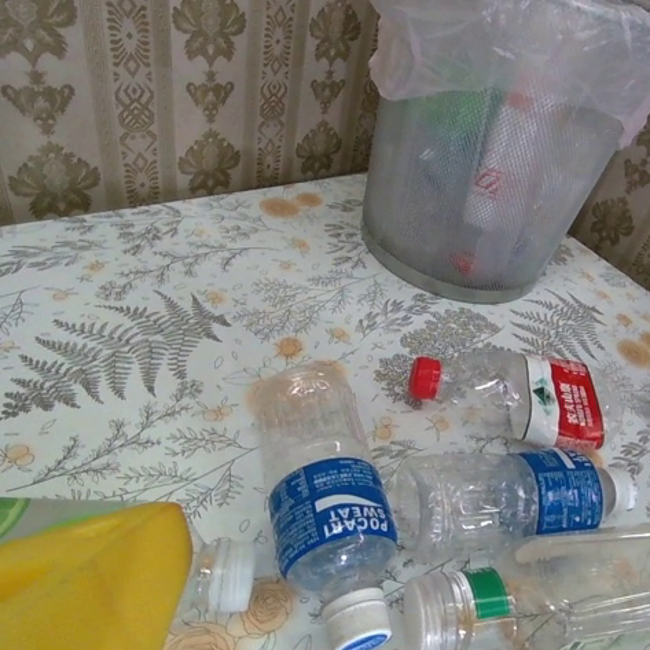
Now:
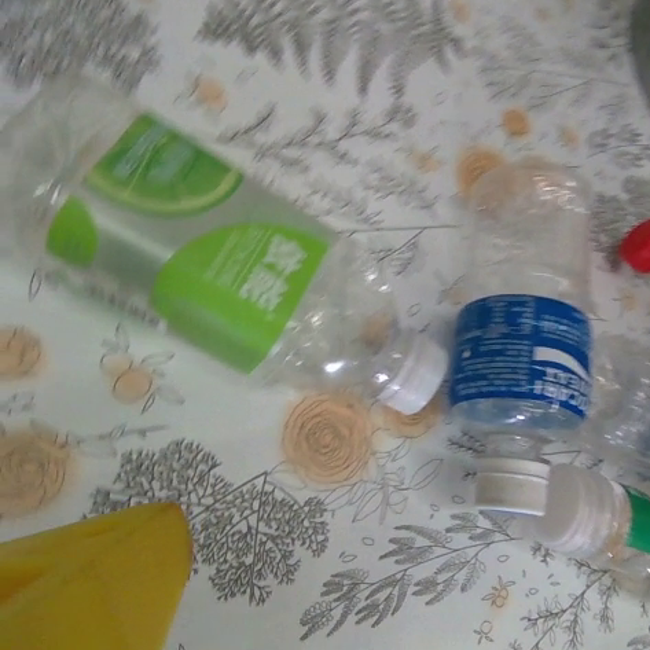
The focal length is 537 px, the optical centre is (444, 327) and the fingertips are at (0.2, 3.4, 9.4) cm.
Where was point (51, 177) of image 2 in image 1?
out of view
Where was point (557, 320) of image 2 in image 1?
[326, 474]
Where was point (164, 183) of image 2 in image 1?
out of view
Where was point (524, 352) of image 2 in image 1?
[308, 511]
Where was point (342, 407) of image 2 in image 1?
[200, 636]
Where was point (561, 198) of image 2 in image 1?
[306, 388]
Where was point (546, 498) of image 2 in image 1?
[386, 615]
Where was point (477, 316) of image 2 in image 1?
[273, 503]
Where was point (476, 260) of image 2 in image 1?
[267, 463]
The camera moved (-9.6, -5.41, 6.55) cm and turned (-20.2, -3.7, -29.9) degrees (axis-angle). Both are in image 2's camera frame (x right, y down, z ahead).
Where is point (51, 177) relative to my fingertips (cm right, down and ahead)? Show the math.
Same point in image 1: out of view, so can't triangulate
Depth ~ 15.2 cm
Right of the camera ~ -11.3 cm
Down from the camera ~ -4.3 cm
From the fingertips = (right, down, depth) - fingertips = (-11.3, -4.3, 15.2) - (0.2, 3.4, 9.4) = (-11.5, -7.7, 5.8) cm
Between the fingers? no
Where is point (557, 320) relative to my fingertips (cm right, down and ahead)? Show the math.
Same point in image 1: (326, 474)
Lens distortion: small
With the camera's turn undone = (326, 474) rotated by (20.2, 3.7, 29.9) degrees = (354, 222)
Disparity in x = 354 - 557 = -203 px
Pixels from centre = 354 - 444 = -90 px
Depth = (focal length * move right - pixels from centre * move ahead) / disparity = (537 * (-9.6) - (-90) * 6.55) / (-203) = (-5155.2 - (-589.5)) / (-203) = -4565.7 / (-203) = 22.5 cm
Right of the camera = (x - centre x) * depth / focal length = (557 - 444) * 22.5 / 537 = 4.7 cm
Down from the camera = (y - centre y) * depth / focal length = (320 - 327) * 22.5 / 537 = -0.3 cm
From the fingertips = (right, down, depth) - fingertips = (4.7, -0.3, 22.5) - (0.2, 3.4, 9.4) = (4.5, -3.7, 13.1) cm
Between the fingers? no
